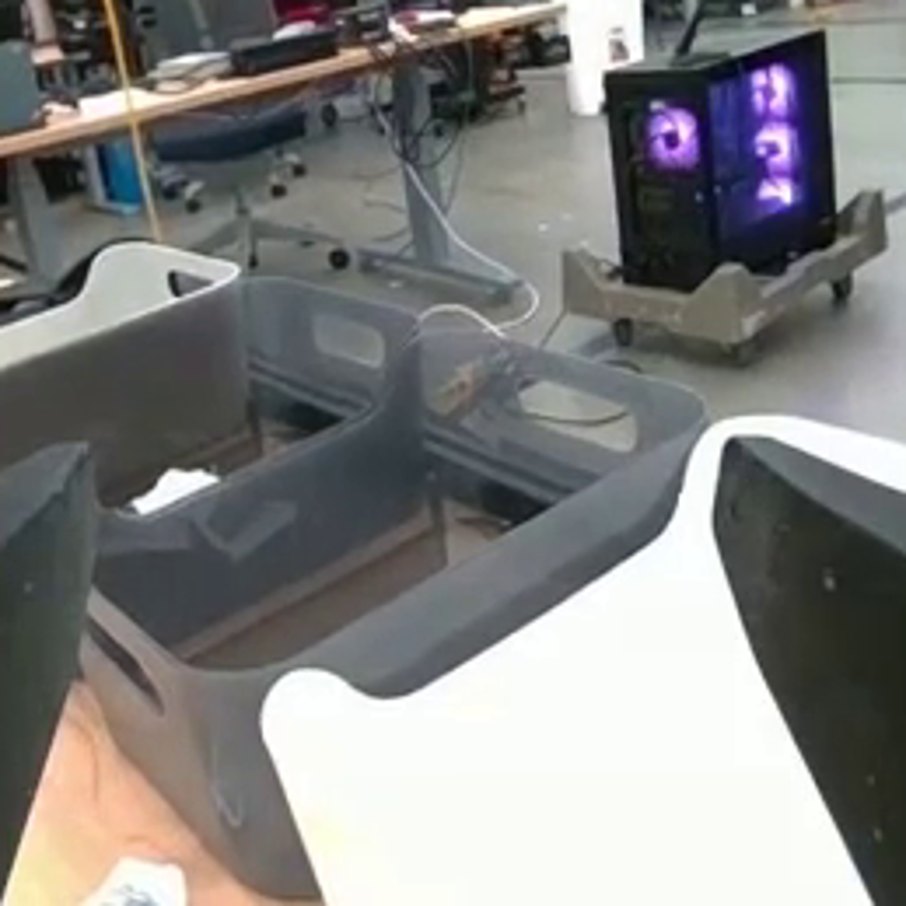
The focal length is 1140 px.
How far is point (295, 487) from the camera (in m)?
0.444
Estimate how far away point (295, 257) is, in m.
3.176
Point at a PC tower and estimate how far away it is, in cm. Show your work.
Position in the image: (718, 120)
Edge pixels: (713, 53), (733, 262)
Apparent span = √((733 - 713)² + (262 - 53)²) = 210 px
True span ≈ 42.1 cm
Distance from the camera = focal length × true span / apparent span = 1140 × 42.1 / 210 = 228.5 cm
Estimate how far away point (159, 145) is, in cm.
249.4
